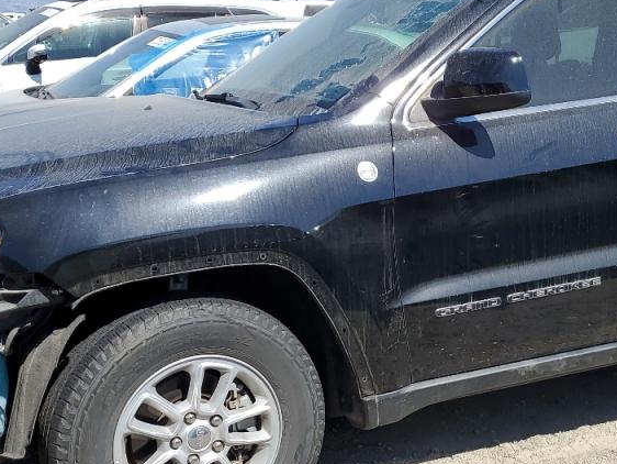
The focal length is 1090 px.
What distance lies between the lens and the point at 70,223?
334 cm

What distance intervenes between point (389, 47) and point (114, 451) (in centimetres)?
169

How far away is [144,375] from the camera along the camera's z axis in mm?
3390

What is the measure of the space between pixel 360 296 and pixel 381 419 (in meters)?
0.47

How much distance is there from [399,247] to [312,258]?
30 centimetres

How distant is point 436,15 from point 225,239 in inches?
47.2

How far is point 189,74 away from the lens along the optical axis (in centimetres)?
748

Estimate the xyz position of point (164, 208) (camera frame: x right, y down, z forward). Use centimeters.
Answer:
(-43, -7, 341)

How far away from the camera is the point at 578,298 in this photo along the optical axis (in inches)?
153

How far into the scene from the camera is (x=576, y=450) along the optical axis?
4.30 m

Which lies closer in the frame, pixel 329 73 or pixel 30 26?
pixel 329 73

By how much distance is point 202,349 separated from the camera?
3.44m

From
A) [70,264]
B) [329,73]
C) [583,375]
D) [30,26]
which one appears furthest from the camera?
[30,26]

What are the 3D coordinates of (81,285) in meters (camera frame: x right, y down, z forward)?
(-0.67, 0.16, 3.36)

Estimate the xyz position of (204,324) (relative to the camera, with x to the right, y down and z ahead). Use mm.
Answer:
(-316, 288, 3442)

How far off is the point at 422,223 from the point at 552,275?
55 centimetres

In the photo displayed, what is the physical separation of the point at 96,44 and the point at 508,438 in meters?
6.79

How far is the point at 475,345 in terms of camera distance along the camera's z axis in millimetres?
3807

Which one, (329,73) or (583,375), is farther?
(583,375)

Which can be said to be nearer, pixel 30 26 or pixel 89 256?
pixel 89 256

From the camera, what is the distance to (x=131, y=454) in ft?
11.7

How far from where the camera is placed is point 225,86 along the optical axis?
4674mm

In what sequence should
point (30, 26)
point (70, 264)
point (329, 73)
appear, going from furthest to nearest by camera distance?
1. point (30, 26)
2. point (329, 73)
3. point (70, 264)
